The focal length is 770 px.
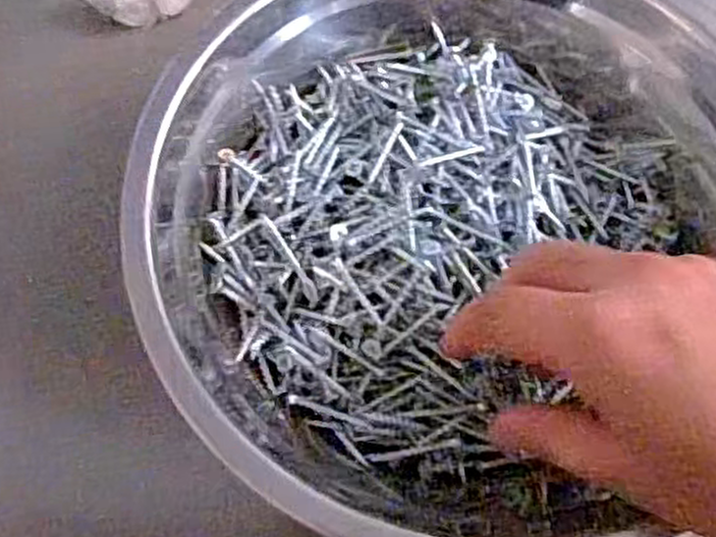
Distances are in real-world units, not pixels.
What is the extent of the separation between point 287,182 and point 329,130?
31 millimetres

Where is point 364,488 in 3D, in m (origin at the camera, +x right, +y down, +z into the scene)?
(0.002, 0.082, 0.294)

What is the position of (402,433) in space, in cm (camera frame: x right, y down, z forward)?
(1.7, 6.2, 29.9)

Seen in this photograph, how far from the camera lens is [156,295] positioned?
266 millimetres

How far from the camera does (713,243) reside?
32.7 centimetres

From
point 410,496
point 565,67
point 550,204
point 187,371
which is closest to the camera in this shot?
point 187,371

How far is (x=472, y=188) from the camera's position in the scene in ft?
1.05

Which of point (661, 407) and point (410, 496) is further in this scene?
point (410, 496)

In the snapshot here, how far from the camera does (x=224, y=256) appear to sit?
30.7cm

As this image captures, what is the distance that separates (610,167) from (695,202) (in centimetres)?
3.7

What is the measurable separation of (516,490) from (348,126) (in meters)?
0.16

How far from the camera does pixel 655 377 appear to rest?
220mm

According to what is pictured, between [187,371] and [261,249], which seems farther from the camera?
[261,249]

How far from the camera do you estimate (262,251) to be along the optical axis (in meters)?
0.31

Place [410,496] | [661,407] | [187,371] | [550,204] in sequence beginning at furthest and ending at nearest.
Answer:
1. [550,204]
2. [410,496]
3. [187,371]
4. [661,407]

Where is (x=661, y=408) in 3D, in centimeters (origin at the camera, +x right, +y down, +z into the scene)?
(8.4, 3.9, 22.3)

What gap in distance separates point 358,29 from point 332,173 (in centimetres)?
8.7

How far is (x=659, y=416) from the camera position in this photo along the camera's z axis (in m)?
0.22

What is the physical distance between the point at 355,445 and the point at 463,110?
0.471 feet

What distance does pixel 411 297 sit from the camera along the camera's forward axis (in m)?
0.30

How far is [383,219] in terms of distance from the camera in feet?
1.01

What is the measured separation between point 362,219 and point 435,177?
0.04 m
